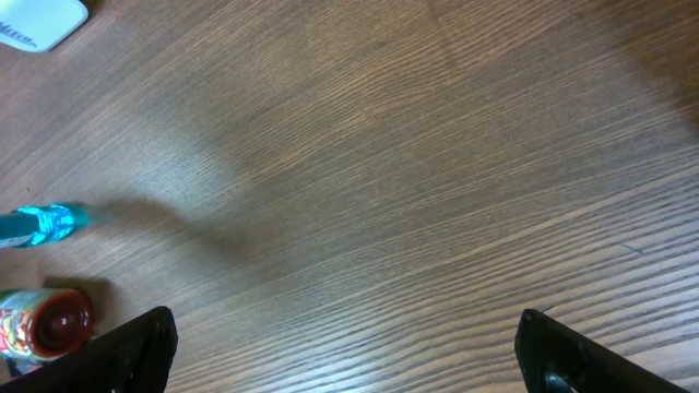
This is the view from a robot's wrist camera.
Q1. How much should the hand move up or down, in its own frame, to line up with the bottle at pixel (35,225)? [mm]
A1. down 95 millimetres

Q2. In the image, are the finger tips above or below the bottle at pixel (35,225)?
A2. below

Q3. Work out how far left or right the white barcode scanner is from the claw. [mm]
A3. left 288 millimetres

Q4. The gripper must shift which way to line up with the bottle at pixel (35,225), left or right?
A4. left

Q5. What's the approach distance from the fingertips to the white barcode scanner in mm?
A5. roughly 291 millimetres

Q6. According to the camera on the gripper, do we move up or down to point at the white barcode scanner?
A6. up

